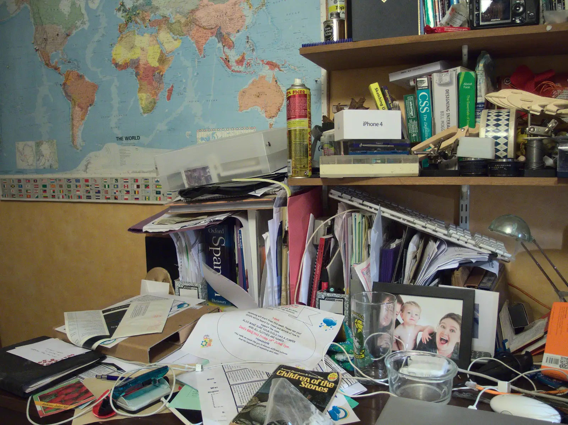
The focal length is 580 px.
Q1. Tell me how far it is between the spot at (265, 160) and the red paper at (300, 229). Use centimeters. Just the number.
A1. 18.6

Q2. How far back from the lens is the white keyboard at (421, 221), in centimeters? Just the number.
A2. 124.6

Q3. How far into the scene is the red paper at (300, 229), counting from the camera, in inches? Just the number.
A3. 52.3

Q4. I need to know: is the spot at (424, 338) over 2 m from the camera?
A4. no

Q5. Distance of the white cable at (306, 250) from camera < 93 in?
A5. yes

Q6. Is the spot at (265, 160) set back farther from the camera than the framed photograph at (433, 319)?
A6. yes

